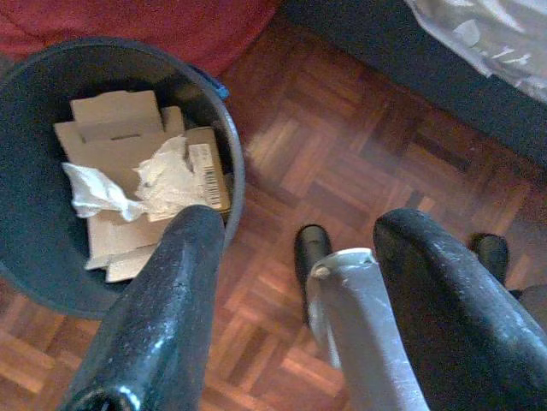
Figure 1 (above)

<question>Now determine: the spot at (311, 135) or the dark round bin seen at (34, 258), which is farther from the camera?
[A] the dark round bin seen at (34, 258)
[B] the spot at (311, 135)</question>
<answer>B</answer>
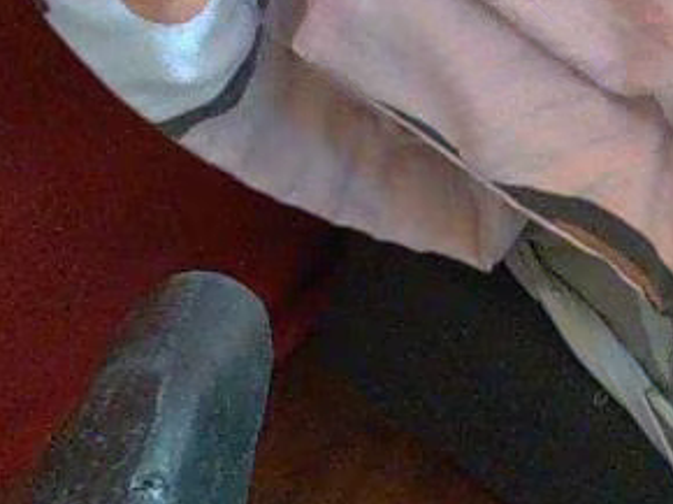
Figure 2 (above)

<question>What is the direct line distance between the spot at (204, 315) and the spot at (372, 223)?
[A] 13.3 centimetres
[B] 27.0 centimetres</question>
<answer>B</answer>
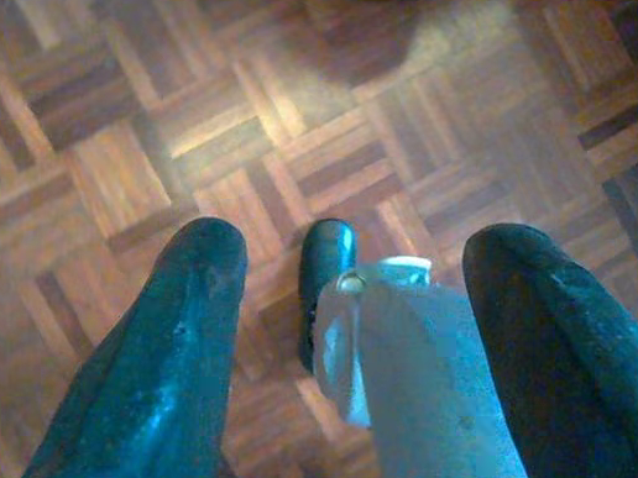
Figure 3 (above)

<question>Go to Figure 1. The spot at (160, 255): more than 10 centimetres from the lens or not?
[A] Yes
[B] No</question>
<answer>B</answer>
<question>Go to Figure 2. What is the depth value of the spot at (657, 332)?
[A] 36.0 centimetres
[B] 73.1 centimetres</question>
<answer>A</answer>
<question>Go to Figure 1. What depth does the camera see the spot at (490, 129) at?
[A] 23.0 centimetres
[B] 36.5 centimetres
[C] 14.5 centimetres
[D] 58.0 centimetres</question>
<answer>D</answer>
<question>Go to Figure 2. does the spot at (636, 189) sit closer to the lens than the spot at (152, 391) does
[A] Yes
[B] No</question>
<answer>B</answer>
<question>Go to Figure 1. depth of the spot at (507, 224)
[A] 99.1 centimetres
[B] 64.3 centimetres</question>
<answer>B</answer>
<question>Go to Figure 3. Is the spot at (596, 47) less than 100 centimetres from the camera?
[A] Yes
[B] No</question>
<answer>A</answer>
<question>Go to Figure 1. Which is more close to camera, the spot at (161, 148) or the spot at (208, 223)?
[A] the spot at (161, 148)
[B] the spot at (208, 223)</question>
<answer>B</answer>
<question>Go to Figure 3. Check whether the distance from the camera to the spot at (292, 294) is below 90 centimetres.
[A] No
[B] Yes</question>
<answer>B</answer>
